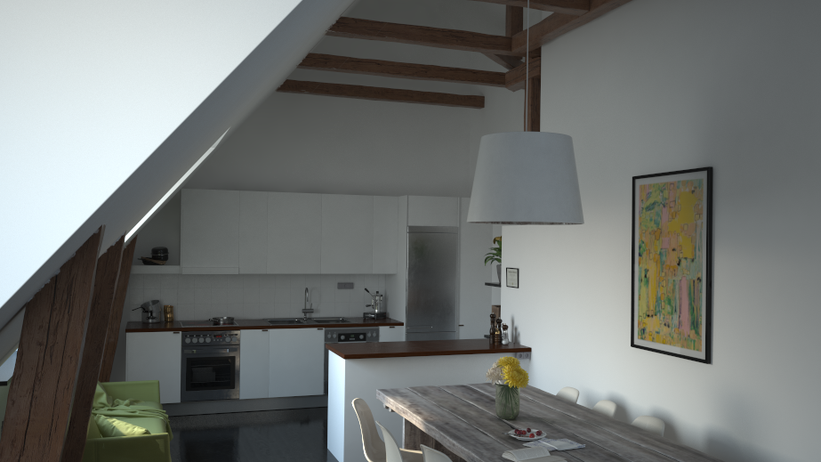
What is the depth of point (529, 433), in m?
4.248
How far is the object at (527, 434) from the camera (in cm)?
425.1
